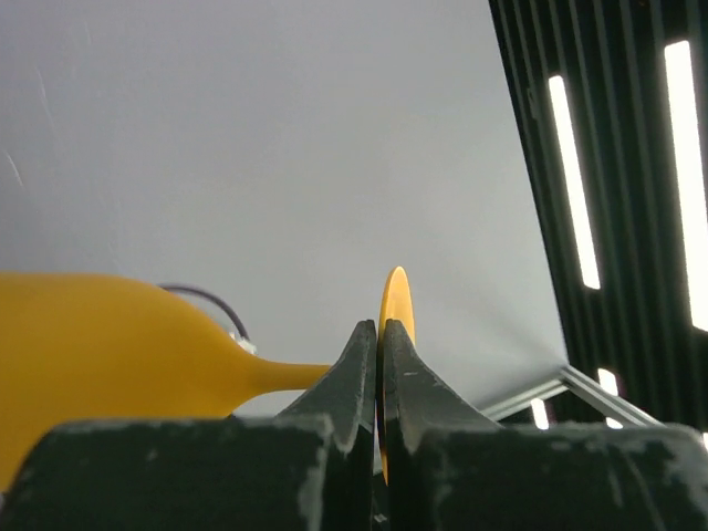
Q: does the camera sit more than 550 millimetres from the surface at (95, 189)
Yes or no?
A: Yes.
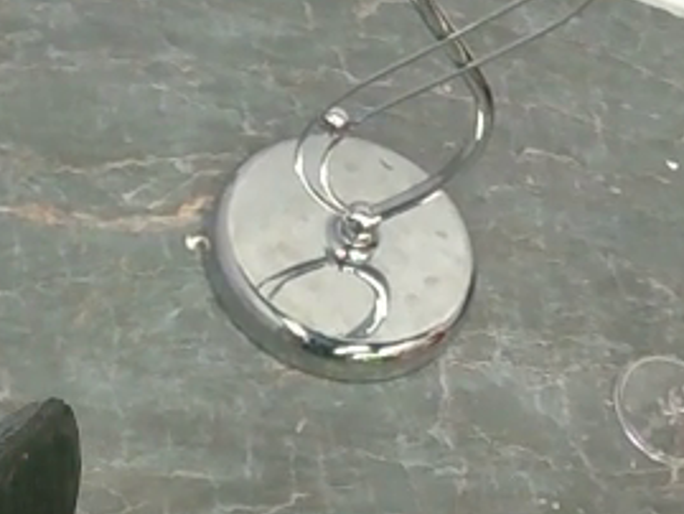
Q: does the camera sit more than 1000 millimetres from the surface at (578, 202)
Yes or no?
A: No.
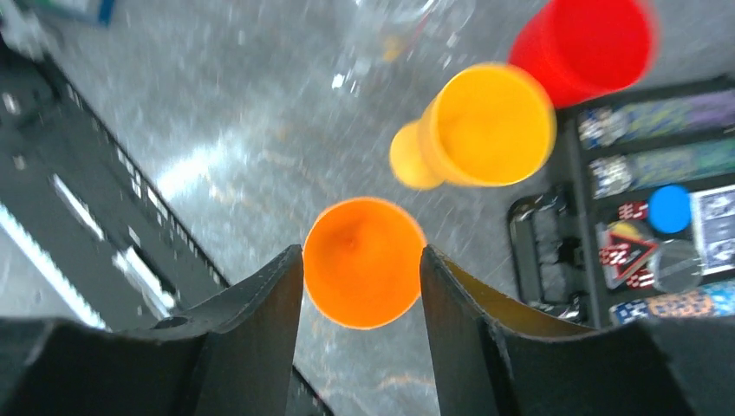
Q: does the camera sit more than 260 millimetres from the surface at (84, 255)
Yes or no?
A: Yes.
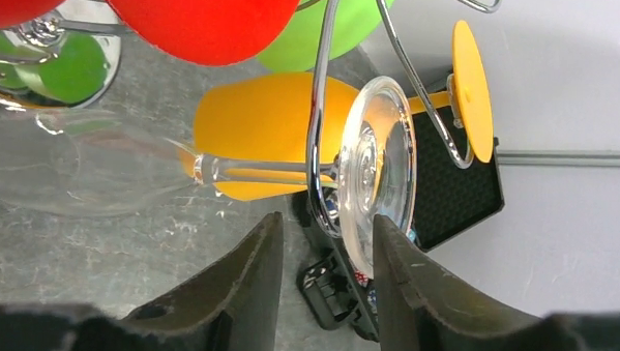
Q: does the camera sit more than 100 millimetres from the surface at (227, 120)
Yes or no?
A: Yes.
